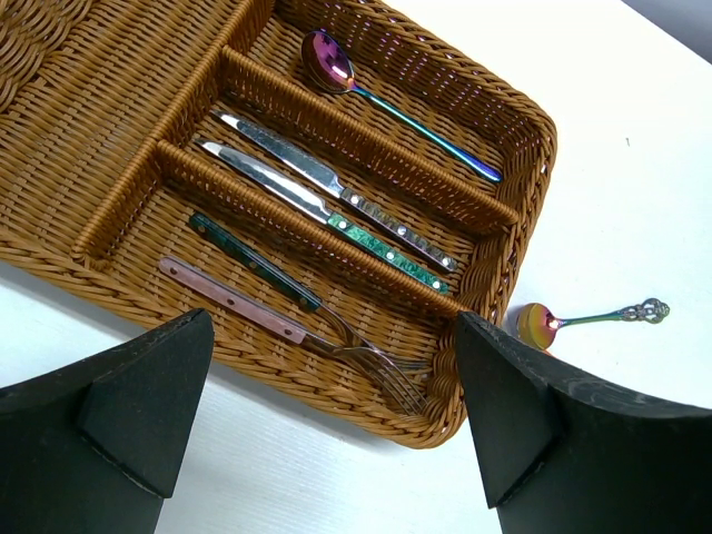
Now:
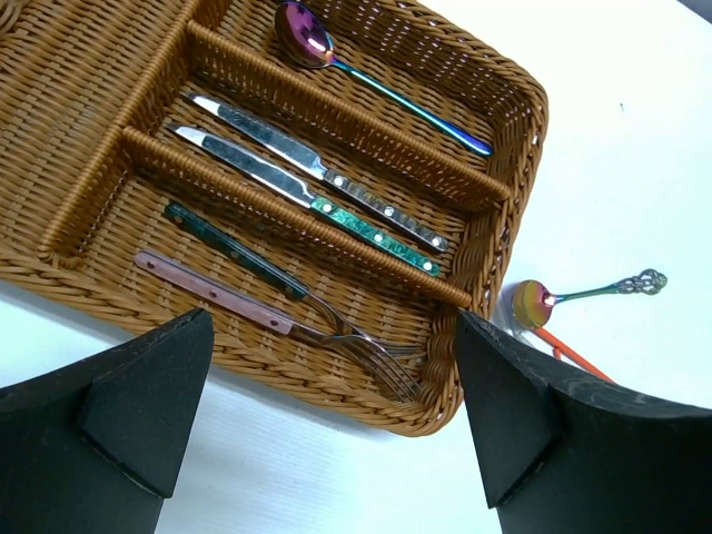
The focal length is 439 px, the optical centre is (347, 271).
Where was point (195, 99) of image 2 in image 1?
[222, 117]
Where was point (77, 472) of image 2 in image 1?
on the gripper
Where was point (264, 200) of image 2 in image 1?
[285, 214]
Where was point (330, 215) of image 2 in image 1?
[346, 231]
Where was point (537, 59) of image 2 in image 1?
[547, 93]
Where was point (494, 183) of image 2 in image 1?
[503, 207]
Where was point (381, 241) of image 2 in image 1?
[392, 259]
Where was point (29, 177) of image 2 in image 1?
[65, 183]
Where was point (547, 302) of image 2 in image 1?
[551, 325]
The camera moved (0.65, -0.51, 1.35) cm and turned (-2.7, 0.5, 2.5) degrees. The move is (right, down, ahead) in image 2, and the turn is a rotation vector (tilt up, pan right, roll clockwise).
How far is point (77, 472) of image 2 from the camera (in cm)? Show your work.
Same point in image 1: it moves with the camera, so can't triangulate
Depth ≈ 7.7 cm
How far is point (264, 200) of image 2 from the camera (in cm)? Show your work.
Same point in image 1: (285, 214)
Lens distortion: small
Corrected for the turn = (285, 214) rotated by (2.7, -0.5, -2.5) degrees = (278, 196)
Shift in x = 278 − 264 = 14 px
Pixels from centre = 278 − 347 = -69 px
Depth = (focal length × move right − pixels from centre × move ahead) / shift = (439 × 0.65 − (-69) × 1.35) / 14 = (285.35 − (-93.15)) / 14 = 378.5 / 14 = 27.0 cm
